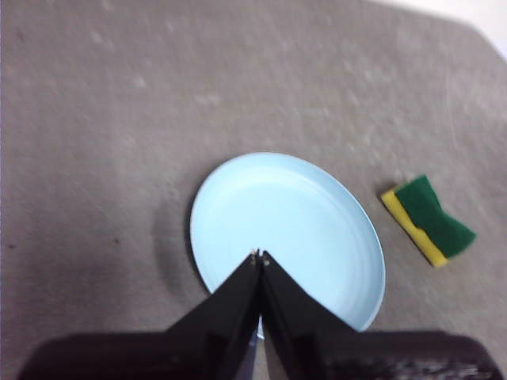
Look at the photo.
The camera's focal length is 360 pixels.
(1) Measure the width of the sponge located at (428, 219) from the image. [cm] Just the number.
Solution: 5.0
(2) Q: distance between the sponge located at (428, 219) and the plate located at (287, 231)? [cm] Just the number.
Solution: 18.4
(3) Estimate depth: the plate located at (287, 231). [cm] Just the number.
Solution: 37.4
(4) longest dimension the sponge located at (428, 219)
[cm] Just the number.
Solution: 10.0
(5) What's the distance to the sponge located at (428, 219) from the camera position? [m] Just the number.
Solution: 0.436
